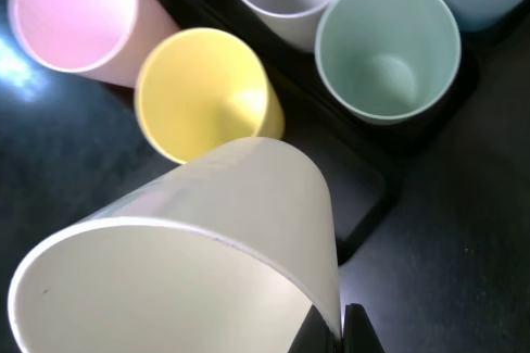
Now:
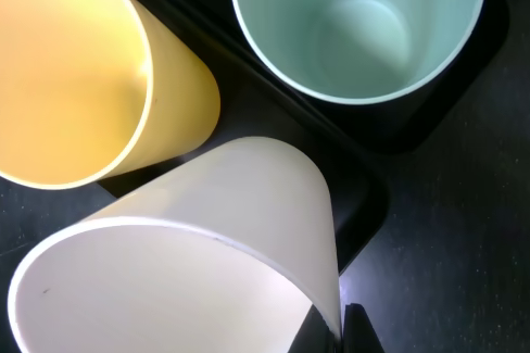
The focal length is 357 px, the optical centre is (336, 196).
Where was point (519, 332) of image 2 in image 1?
[498, 298]
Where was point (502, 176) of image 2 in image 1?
[482, 179]
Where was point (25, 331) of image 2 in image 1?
on the gripper
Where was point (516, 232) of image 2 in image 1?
[494, 221]
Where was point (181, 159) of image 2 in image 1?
hidden
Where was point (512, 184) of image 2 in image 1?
[489, 185]
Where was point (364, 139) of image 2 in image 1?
[384, 151]
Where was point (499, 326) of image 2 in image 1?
[483, 292]
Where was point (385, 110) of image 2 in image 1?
[399, 131]
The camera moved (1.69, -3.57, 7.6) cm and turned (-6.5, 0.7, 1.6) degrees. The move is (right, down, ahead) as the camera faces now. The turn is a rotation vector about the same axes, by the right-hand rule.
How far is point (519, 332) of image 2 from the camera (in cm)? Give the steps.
Same point in image 1: (498, 298)
Lens distortion: small
Corrected for the turn = (498, 298) rotated by (6.5, -0.7, -1.6) degrees = (491, 251)
Shift in y = 251 - 332 = -81 px
Pixels from centre = 251 - 196 = 55 px
Depth = (focal length * move down - pixels from centre * move ahead) / shift = (357 * (-3.57) - 55 * 7.6) / (-81) = (-1274.49 - 418) / (-81) = -1692.49 / (-81) = 20.9 cm
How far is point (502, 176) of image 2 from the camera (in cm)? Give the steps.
Same point in image 1: (482, 179)
Lens distortion: small
Corrected for the turn = (482, 179) rotated by (6.5, -0.7, -1.6) degrees = (478, 134)
Shift in y = 134 - 176 = -42 px
Pixels from centre = 134 - 196 = -62 px
Depth = (focal length * move down - pixels from centre * move ahead) / shift = (357 * (-3.57) - (-62) * 7.6) / (-42) = (-1274.49 - (-471.2)) / (-42) = -803.29 / (-42) = 19.1 cm
